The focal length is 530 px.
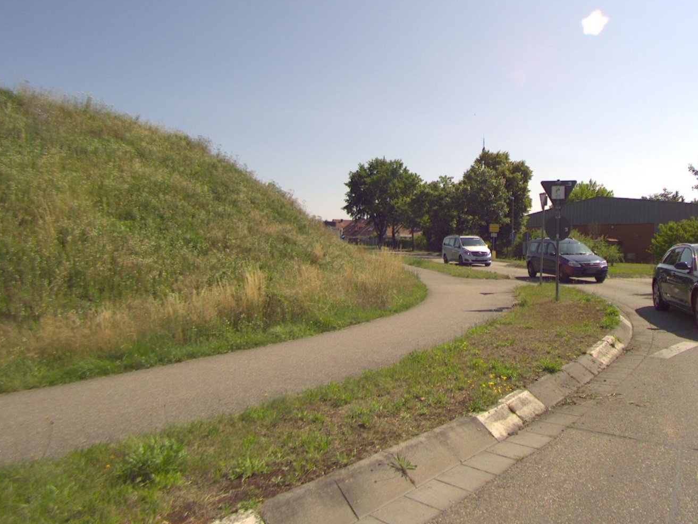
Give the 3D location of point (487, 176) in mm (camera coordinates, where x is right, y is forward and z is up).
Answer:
(12972, 48030, 7677)

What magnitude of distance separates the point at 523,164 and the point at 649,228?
564 inches

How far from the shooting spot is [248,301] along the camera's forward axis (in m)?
8.61

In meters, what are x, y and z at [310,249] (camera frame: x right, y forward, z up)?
(-1.01, 14.43, 0.34)

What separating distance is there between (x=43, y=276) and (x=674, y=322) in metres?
10.7

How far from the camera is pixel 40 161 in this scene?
35.4 ft

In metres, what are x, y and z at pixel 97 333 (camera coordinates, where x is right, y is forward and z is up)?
(-3.09, 6.90, -0.84)

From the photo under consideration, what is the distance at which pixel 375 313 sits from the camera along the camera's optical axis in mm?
10800

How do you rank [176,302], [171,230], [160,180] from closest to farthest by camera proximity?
1. [176,302]
2. [171,230]
3. [160,180]

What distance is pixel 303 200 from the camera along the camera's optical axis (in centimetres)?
2065

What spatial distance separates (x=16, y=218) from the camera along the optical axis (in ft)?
30.2

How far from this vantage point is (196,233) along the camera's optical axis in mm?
11246

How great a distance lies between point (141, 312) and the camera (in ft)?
27.1

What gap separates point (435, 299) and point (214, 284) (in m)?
5.90

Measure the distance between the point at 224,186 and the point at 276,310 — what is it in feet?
22.4

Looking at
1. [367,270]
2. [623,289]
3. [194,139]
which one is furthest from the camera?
[194,139]

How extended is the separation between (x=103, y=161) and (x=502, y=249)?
161 ft

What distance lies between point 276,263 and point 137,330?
534 cm

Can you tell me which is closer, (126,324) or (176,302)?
(126,324)

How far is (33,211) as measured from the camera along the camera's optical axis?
969 cm

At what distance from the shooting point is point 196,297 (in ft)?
28.8

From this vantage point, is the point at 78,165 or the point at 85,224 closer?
the point at 85,224

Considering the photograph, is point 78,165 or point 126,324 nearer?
point 126,324
